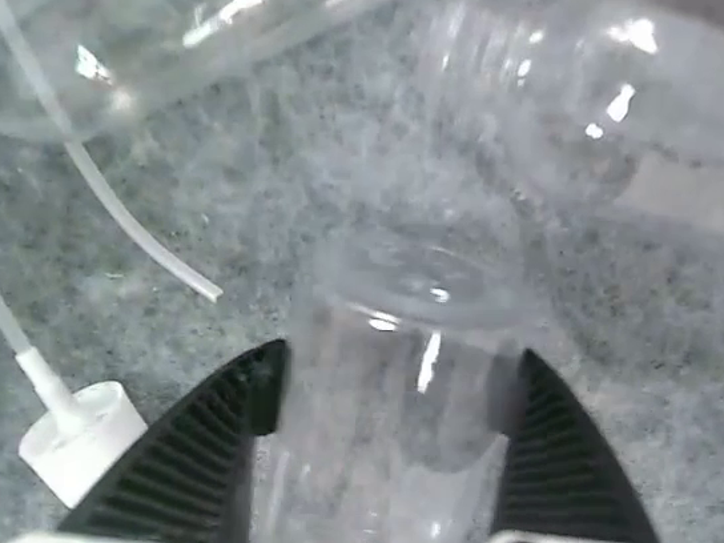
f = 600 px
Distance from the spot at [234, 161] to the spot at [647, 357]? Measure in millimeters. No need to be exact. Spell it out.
ninety-nine millimetres
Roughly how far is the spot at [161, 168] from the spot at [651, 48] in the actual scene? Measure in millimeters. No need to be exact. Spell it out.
ninety-eight millimetres
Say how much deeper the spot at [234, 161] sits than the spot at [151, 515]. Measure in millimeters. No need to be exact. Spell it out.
thirty-five millimetres
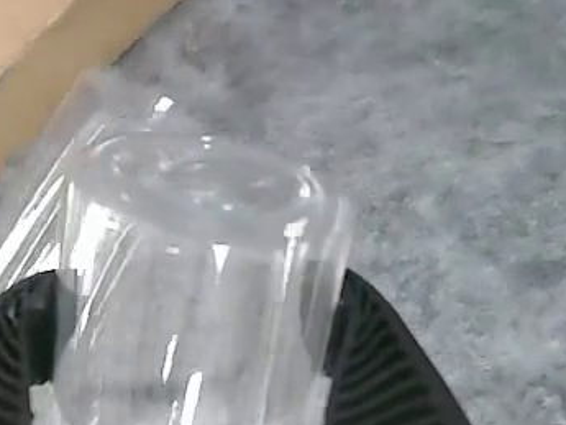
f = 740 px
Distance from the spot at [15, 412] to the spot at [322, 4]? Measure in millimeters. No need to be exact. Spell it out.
one hundred thirty-four millimetres
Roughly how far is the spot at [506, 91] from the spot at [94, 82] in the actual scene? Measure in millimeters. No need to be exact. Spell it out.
one hundred ten millimetres
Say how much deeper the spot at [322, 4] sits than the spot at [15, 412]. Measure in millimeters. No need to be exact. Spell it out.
ninety-seven millimetres
